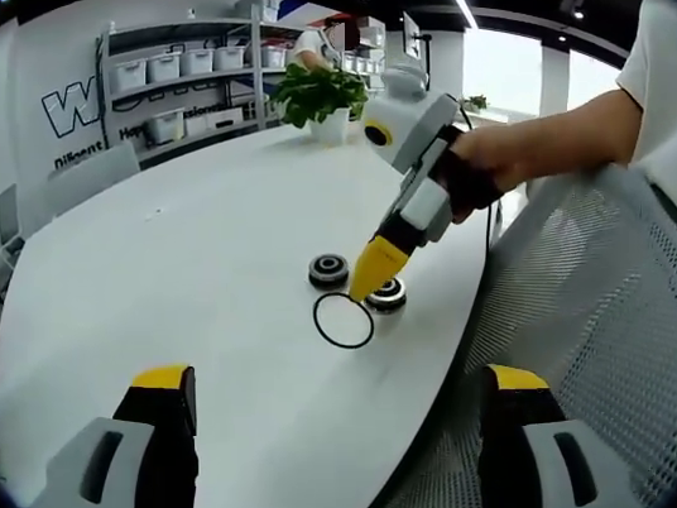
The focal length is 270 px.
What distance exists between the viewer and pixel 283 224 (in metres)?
0.40

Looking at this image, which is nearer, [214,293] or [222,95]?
[214,293]

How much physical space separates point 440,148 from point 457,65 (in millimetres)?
5972

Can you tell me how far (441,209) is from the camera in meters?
0.17

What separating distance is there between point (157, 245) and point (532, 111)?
6.01 metres

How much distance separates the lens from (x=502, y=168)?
0.19 metres

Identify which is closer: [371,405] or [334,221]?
[371,405]

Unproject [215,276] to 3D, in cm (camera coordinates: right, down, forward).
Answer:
(-15.1, 2.7, 30.3)

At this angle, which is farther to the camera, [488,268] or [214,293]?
[488,268]

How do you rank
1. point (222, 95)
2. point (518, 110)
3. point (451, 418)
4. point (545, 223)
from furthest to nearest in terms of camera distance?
1. point (518, 110)
2. point (222, 95)
3. point (545, 223)
4. point (451, 418)

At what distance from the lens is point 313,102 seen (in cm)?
79.3

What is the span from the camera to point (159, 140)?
1767 millimetres

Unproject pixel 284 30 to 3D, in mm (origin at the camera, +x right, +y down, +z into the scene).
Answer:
(-652, -2544, 2227)

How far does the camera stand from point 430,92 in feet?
0.59

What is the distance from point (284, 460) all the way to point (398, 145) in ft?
0.83

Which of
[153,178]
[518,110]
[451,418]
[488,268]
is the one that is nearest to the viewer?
[451,418]

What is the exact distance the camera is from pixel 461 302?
9.98 inches

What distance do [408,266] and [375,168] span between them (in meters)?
0.38

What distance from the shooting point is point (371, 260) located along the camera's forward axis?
0.18m

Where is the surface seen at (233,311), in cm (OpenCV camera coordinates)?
(-10.9, 5.9, 25.6)

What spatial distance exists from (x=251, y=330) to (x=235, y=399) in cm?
7.4

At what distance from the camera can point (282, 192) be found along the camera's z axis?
0.51 metres

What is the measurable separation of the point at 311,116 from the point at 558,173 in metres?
0.82
